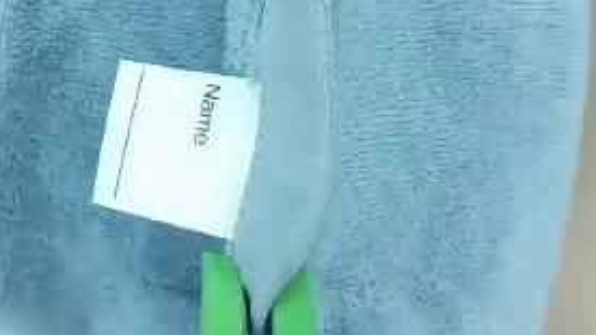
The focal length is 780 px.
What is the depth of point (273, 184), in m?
0.132
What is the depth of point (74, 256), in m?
0.217
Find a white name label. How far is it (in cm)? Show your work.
Pixel: (182, 128)
Opposite edges: (162, 222), (192, 71)
Apparent span = √((192 − 162)² + (222 − 71)²) = 154 px
Real span ≈ 2.8 cm
Distance from the camera = focal length × real span / apparent span = 780 × 2.8 / 154 = 14.2 cm
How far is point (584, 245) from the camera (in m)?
0.250
